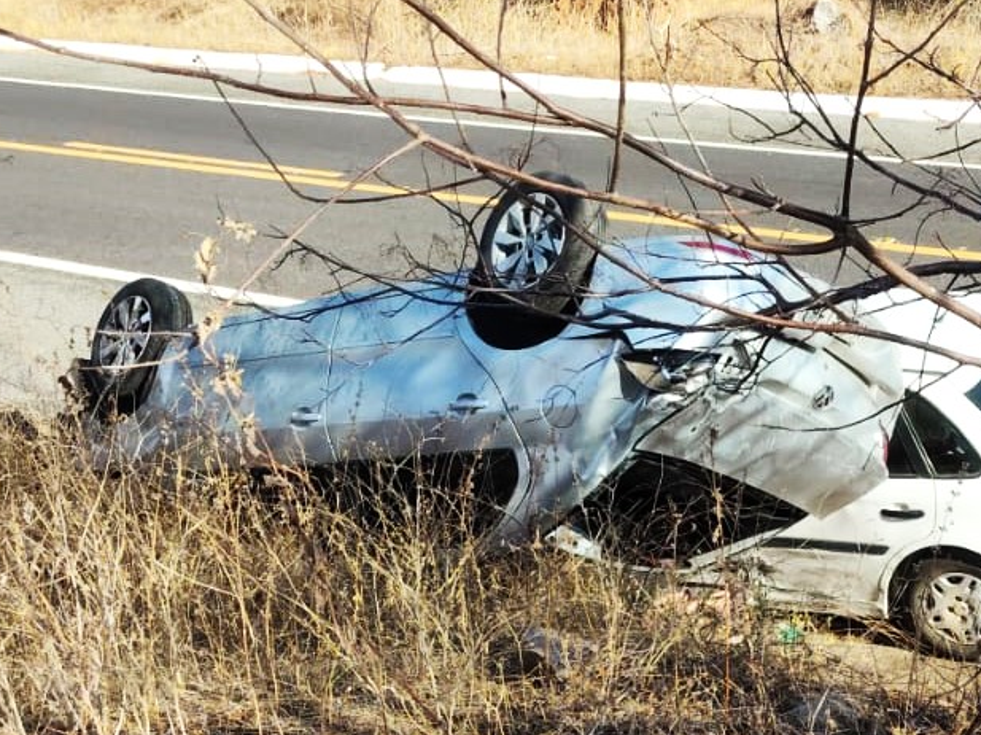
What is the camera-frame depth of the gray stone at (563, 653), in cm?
466.4
